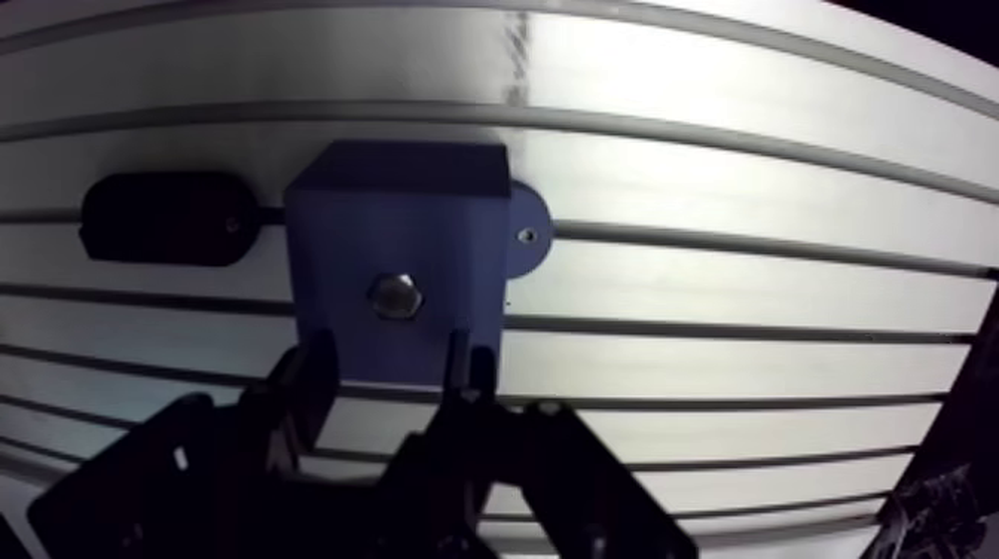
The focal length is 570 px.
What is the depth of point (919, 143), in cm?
22.8
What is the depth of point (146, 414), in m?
0.311
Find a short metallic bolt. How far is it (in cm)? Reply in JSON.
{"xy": [393, 293], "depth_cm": 19.0}
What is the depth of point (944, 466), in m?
1.642
